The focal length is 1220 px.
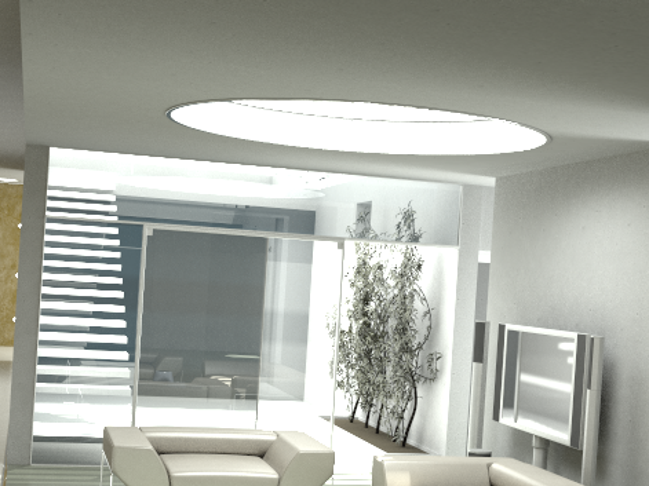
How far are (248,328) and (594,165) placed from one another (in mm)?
3619

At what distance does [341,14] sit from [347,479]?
21.7 feet

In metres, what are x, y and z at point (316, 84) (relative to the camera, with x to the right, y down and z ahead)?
(-0.04, -0.80, 6.26)

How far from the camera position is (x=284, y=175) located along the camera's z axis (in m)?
11.0

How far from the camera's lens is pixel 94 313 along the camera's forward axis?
34.6ft

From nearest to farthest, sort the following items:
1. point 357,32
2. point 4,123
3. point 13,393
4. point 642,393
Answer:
point 357,32 → point 642,393 → point 13,393 → point 4,123

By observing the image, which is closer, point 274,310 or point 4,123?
point 274,310

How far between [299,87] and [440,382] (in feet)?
18.8

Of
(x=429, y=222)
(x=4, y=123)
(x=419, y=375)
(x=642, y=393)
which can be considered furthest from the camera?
(x=4, y=123)

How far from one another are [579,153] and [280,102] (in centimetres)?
217

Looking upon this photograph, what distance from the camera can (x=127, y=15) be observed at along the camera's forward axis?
4915 mm

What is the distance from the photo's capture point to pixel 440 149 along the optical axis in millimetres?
8965

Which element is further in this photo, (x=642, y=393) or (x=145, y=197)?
(x=145, y=197)

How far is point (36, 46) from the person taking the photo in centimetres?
574

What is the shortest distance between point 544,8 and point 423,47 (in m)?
0.91

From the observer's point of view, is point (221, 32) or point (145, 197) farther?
point (145, 197)

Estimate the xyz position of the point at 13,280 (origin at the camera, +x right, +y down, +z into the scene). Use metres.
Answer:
(-6.28, 0.76, 25.04)

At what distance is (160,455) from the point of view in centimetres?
865

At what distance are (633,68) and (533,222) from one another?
176 inches

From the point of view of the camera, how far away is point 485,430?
1031 cm

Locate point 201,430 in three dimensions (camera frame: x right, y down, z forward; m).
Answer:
(-0.88, 1.35, 8.80)

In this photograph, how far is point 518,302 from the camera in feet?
32.2

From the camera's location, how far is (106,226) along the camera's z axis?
1059 centimetres
